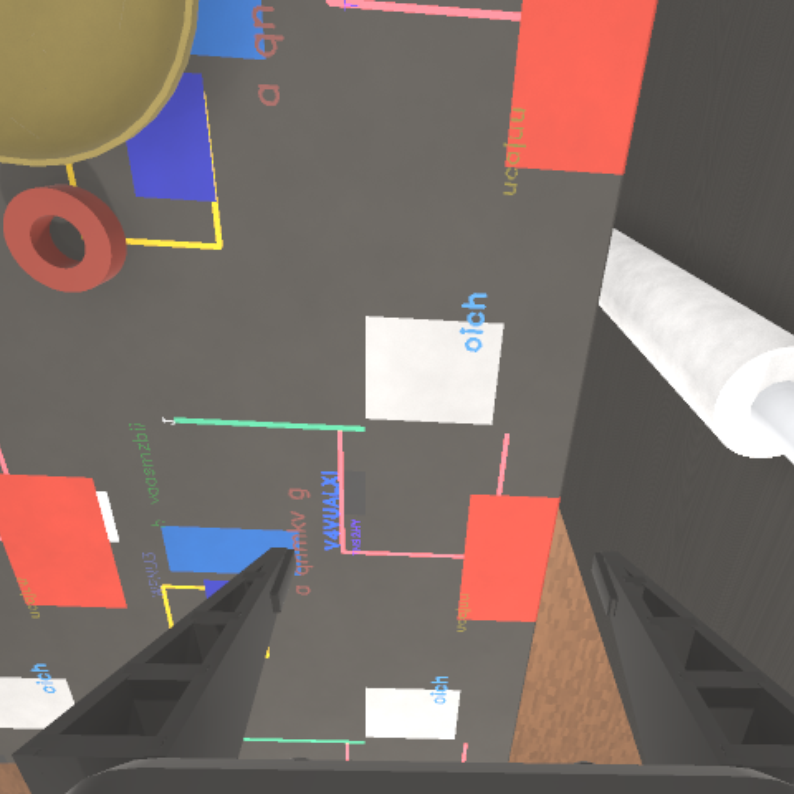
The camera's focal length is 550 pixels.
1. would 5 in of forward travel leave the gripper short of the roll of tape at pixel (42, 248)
Yes
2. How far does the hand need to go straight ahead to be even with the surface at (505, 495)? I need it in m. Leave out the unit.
0.271
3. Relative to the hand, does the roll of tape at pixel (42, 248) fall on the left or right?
left
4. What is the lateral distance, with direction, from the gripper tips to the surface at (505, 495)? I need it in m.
right: 0.048
